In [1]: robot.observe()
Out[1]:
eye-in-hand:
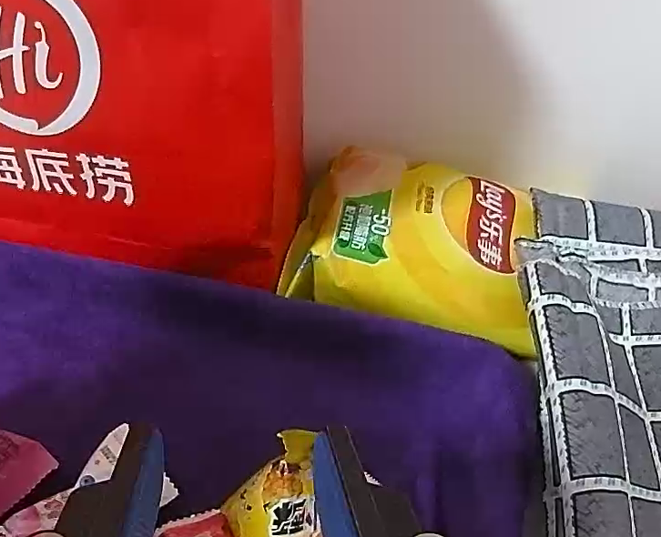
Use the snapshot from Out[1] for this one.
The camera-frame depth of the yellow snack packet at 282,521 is 17.7 centimetres.
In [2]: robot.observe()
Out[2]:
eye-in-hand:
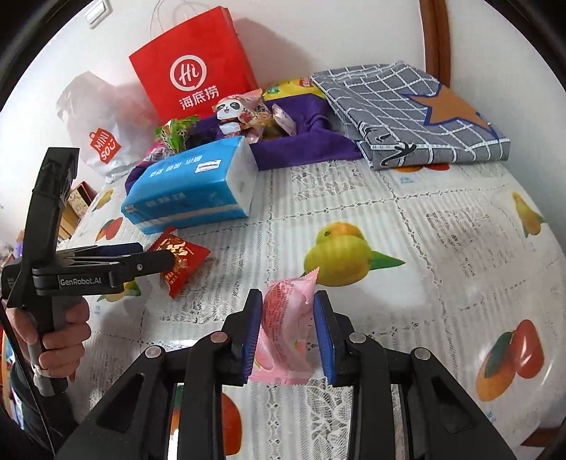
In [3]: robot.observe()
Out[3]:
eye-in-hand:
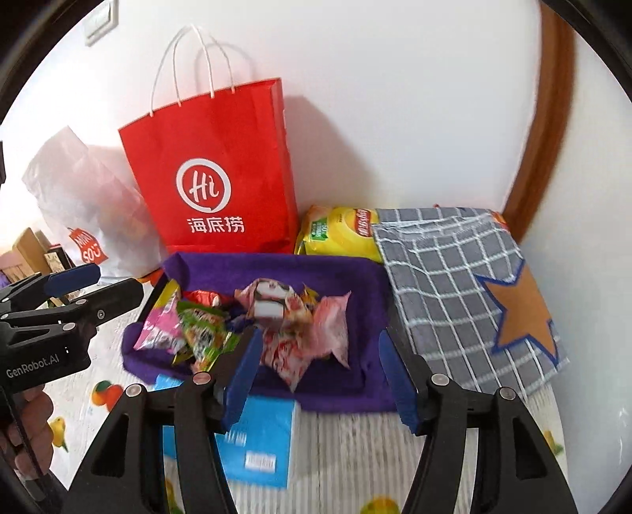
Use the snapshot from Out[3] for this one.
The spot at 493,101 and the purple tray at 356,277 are 39.7 centimetres apart.
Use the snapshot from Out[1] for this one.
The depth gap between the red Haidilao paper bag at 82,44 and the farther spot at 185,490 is 3.7 centimetres.
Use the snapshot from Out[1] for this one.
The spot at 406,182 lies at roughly 31.4 centimetres from the camera.
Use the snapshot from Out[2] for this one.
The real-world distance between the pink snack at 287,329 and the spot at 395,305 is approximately 7.9 centimetres.
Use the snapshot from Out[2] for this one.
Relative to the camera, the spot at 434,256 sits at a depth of 14.3 centimetres.
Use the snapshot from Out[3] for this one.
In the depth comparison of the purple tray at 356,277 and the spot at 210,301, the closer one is the spot at 210,301.
